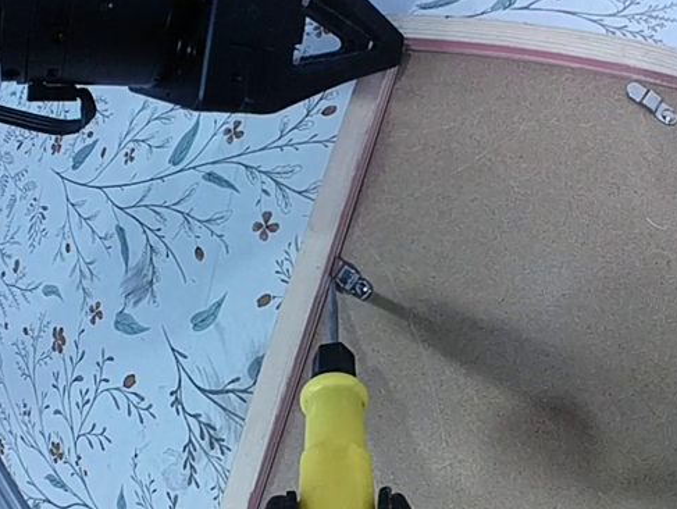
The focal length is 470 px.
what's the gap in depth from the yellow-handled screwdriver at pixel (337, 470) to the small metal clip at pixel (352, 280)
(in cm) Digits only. 9.2
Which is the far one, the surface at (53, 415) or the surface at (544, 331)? surface at (53, 415)
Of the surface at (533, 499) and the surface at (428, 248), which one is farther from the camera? surface at (428, 248)
